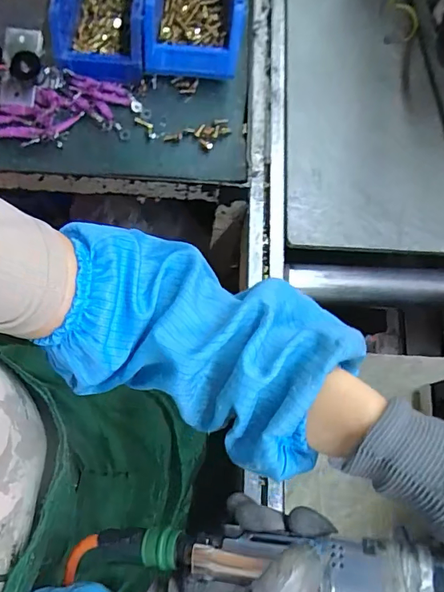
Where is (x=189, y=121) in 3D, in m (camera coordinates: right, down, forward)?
(-0.043, -0.205, 0.563)

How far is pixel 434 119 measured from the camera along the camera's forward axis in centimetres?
61.7

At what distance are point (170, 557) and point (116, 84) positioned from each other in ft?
1.665

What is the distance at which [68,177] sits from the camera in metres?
0.518

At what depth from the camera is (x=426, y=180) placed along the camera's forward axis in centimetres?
58.6

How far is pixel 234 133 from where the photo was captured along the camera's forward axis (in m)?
0.558

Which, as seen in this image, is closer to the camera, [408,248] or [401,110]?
[408,248]

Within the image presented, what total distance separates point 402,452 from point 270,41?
2.025 ft

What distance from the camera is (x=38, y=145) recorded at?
513 mm

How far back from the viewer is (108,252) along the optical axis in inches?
11.10

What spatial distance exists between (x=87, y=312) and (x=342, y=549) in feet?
0.672

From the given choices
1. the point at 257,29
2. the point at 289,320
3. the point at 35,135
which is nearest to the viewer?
the point at 289,320

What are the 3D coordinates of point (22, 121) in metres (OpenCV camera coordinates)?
(-0.236, -0.202, 0.526)

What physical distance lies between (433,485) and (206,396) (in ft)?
0.447

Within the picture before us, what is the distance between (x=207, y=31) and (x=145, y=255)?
37.2 centimetres

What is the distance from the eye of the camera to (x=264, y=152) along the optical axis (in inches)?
22.79

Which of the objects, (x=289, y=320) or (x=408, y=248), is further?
(x=408, y=248)

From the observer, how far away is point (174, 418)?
552 millimetres

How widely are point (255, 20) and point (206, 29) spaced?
0.105 metres

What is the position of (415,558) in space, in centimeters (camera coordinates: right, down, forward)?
(10.2, 14.1, 23.2)

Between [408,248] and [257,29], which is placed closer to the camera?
[408,248]

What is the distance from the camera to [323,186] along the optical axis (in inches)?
22.46

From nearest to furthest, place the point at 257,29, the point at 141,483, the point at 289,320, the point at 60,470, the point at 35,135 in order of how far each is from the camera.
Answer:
the point at 60,470 → the point at 289,320 → the point at 141,483 → the point at 35,135 → the point at 257,29
